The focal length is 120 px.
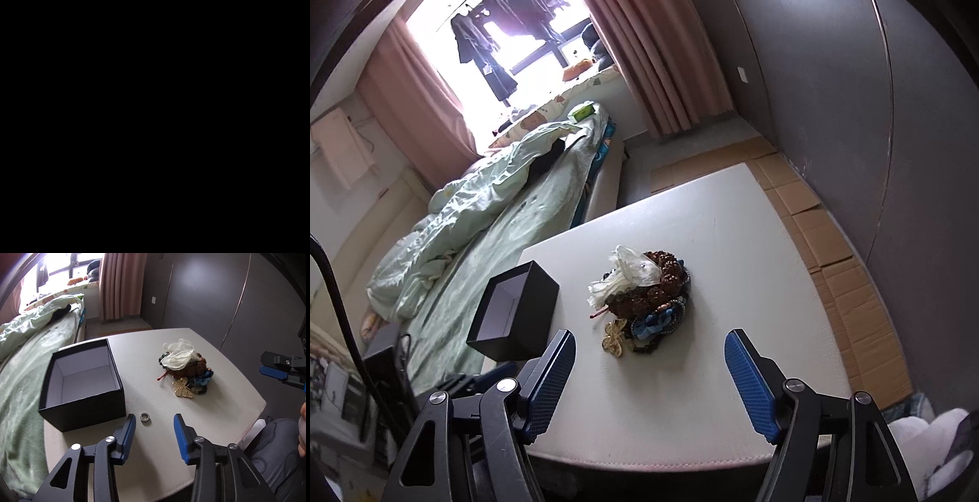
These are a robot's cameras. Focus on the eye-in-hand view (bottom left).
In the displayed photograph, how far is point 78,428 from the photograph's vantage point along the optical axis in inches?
4.99

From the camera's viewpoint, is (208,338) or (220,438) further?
(208,338)

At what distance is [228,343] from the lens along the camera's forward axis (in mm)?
558

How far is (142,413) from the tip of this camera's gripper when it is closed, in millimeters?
30

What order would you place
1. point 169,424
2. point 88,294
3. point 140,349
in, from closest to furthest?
point 169,424 → point 140,349 → point 88,294

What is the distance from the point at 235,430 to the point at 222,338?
0.631 metres

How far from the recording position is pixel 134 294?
47.64 inches

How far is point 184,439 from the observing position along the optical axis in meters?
0.077

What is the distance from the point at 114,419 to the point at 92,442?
4.4 cm

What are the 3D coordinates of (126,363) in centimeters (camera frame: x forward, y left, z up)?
(22.1, 5.2, 4.3)

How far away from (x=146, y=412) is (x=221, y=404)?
13.0 cm

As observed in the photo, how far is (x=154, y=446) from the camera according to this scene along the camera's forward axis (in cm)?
13.0

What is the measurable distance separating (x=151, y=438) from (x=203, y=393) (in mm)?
121

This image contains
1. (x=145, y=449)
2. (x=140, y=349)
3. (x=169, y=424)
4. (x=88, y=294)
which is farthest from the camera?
(x=88, y=294)

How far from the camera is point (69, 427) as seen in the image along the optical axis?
0.115 metres

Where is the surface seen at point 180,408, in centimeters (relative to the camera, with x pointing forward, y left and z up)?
(17.2, -4.0, -3.3)

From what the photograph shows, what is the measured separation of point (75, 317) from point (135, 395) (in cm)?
70.8

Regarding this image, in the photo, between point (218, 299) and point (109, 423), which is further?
point (218, 299)

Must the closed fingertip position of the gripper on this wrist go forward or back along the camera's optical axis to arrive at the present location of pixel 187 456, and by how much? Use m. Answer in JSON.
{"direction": "back", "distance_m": 0.066}

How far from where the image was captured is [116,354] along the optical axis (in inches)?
9.35

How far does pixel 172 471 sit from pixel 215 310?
31.44 inches

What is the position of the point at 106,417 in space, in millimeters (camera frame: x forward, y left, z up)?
(135, 60, -39)

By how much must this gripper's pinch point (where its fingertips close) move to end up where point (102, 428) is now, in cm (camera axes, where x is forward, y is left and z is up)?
(0.5, 6.6, -2.0)

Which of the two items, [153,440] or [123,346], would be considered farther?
[123,346]

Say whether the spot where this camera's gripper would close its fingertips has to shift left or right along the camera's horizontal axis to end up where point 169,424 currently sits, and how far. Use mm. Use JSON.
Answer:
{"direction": "right", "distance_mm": 20}

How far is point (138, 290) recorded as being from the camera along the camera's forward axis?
1.197 m

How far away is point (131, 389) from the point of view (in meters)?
0.184
